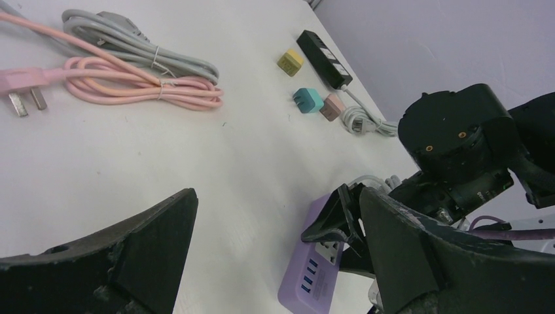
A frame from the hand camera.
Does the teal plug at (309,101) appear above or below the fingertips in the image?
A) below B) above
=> B)
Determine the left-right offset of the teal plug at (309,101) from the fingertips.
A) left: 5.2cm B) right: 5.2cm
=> B)
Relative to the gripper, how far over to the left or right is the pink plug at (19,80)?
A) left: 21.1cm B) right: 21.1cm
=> A)
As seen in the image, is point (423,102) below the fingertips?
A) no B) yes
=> A)
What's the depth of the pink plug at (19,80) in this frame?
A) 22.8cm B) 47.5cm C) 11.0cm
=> A)
